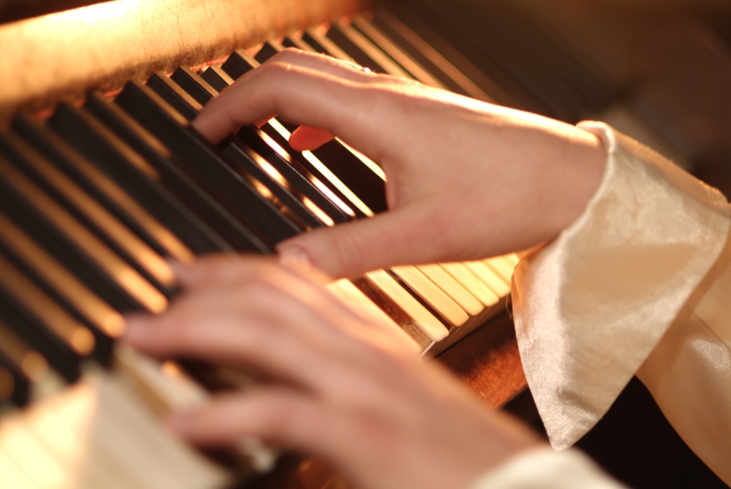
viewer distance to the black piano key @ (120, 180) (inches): 12.9
